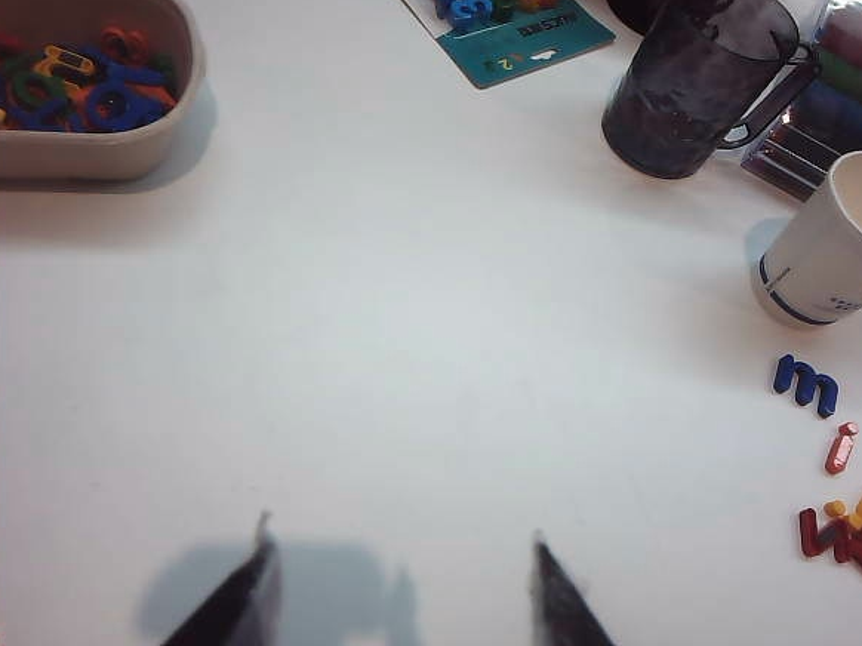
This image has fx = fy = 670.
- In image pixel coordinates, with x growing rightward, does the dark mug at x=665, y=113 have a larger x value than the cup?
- no
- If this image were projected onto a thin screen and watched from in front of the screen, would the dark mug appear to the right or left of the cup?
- left
